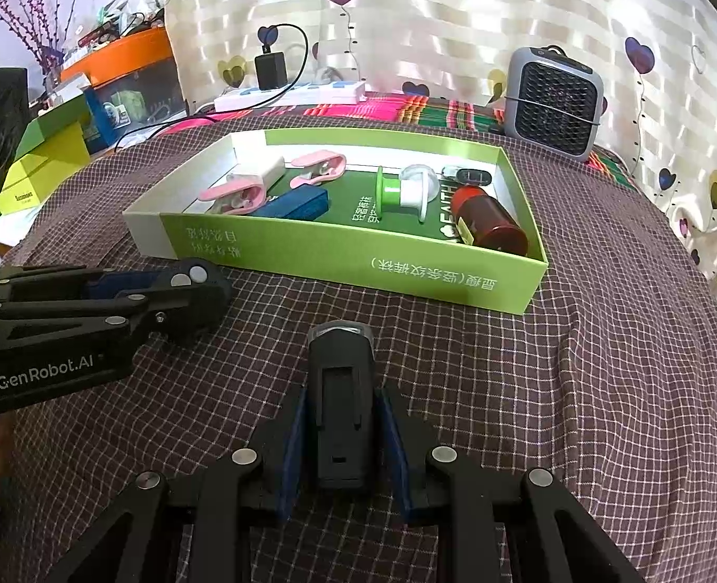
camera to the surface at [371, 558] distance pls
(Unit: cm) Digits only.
8.0
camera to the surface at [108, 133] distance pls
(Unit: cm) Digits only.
45.1
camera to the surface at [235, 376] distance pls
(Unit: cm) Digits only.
13.0
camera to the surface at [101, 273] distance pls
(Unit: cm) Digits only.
12.3
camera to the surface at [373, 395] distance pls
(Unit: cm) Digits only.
11.1
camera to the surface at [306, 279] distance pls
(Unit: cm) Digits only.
16.6
